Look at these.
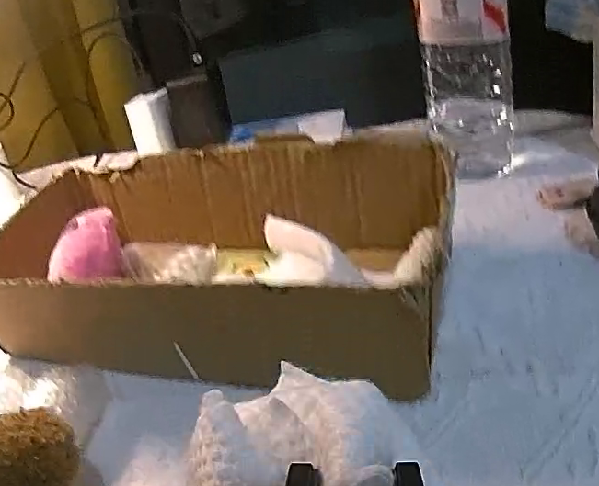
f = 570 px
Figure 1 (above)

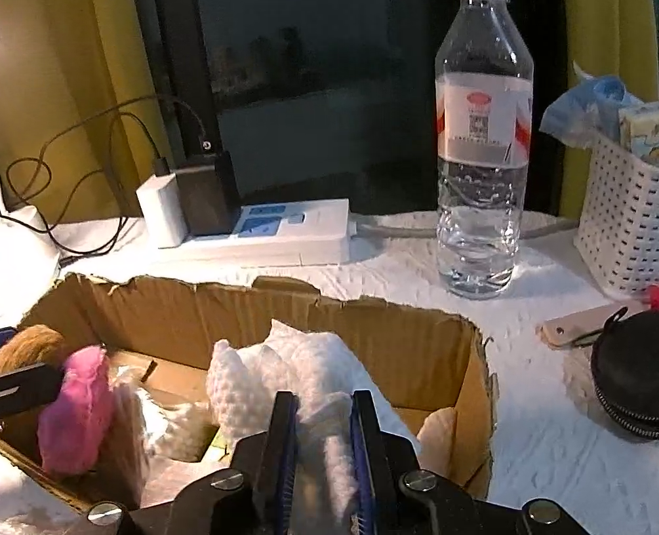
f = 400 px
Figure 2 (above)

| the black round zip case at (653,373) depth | 6 inches |
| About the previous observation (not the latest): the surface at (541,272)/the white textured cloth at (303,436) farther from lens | the surface at (541,272) |
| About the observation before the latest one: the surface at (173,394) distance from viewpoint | 10 inches |
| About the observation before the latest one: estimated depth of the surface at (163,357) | 10 inches |
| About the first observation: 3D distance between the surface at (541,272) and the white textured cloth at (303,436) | 8 inches |
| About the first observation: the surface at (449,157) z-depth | 11 inches |
